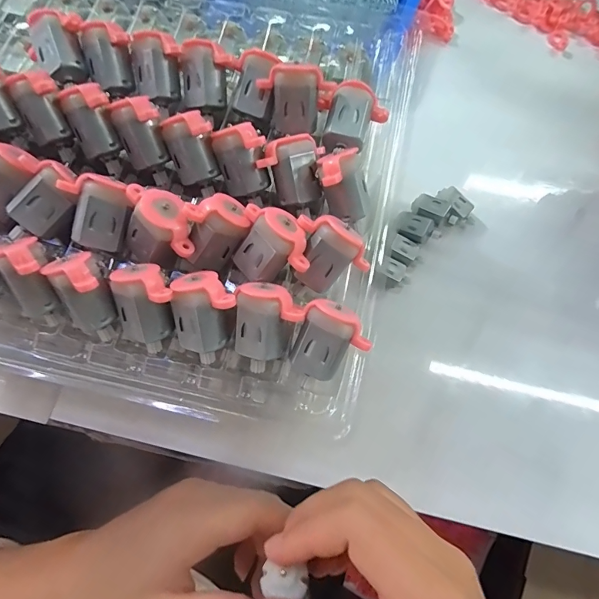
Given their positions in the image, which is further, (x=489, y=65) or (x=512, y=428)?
(x=489, y=65)

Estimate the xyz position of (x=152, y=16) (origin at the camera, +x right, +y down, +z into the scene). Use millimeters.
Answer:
(-79, -153, 209)

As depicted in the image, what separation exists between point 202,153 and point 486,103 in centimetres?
29.9

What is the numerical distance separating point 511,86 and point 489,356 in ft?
0.826

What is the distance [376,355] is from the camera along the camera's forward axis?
0.927 ft

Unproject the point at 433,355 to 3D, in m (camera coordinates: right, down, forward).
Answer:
(0.096, 0.040, 0.280)

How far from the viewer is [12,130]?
0.171 metres

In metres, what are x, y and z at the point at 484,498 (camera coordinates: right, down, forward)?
(0.122, 0.131, 0.256)

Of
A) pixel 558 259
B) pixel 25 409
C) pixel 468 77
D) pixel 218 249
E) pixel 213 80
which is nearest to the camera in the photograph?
pixel 218 249

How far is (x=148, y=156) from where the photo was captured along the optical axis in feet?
0.542

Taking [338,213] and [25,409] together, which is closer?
[338,213]

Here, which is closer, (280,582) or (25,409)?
(280,582)

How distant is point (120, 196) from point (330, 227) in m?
0.081

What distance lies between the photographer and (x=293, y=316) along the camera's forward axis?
14.4 cm

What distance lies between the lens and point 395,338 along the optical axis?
0.284m

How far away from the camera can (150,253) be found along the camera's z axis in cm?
15.2

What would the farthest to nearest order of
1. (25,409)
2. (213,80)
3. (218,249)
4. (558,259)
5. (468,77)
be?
(468,77)
(558,259)
(25,409)
(213,80)
(218,249)

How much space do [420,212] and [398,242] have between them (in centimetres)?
3.0

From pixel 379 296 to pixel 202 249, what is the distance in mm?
169

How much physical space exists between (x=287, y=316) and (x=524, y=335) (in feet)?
0.698

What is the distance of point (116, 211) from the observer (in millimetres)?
151

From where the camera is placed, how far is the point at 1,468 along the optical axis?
0.433m

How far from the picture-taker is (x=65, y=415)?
262 mm
